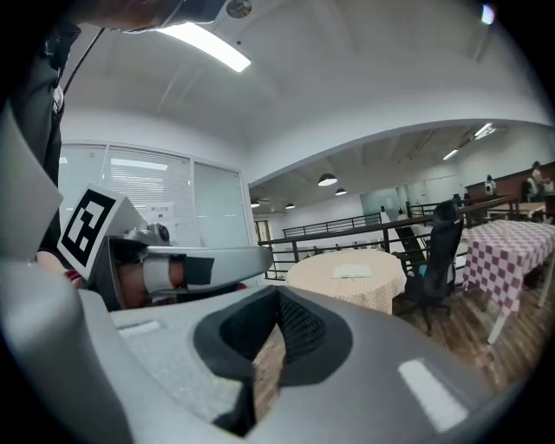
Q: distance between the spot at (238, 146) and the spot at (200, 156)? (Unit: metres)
0.979 metres
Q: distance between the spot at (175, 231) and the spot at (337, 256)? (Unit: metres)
2.016 metres
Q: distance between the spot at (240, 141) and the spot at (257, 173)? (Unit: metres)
0.899 metres
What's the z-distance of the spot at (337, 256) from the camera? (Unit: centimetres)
143.6 centimetres
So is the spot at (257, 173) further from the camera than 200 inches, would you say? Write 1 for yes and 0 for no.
0
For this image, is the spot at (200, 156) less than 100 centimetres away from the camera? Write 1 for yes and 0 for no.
0
